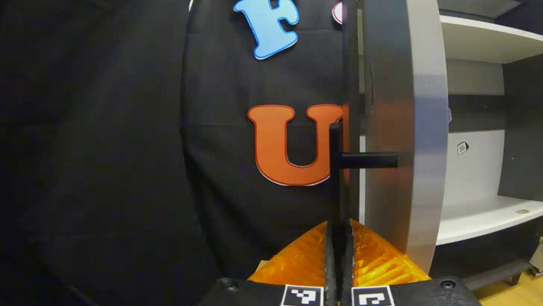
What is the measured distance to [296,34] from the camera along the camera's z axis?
2.340 feet

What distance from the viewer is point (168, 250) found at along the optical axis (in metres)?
0.741

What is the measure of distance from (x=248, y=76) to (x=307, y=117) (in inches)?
10.11

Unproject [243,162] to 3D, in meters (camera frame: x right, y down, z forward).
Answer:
(-0.097, 0.038, 0.826)

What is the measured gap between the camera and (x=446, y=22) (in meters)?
0.241

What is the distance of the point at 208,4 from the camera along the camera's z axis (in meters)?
0.755

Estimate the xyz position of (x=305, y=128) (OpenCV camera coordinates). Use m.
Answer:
(0.110, -0.088, 0.760)

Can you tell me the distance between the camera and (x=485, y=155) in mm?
469

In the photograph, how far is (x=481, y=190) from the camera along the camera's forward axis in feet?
1.603

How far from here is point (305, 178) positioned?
789 mm

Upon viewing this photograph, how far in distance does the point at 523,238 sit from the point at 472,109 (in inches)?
18.66

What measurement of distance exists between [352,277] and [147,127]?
77.1 centimetres

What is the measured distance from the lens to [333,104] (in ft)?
2.386

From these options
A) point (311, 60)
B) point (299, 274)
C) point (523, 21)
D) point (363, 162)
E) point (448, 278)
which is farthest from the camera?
point (311, 60)

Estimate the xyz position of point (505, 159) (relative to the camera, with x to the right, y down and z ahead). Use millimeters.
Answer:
(647, 54, 438)

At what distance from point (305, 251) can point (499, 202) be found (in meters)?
0.656

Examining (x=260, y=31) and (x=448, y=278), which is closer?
(x=448, y=278)

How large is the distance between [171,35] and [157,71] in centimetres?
16.0

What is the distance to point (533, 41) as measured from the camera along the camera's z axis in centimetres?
19.2

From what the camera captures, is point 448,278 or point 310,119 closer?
point 448,278

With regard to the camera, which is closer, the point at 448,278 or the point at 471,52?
the point at 448,278

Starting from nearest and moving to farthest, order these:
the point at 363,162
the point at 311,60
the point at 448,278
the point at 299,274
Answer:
the point at 448,278 < the point at 299,274 < the point at 363,162 < the point at 311,60

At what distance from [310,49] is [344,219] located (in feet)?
2.395
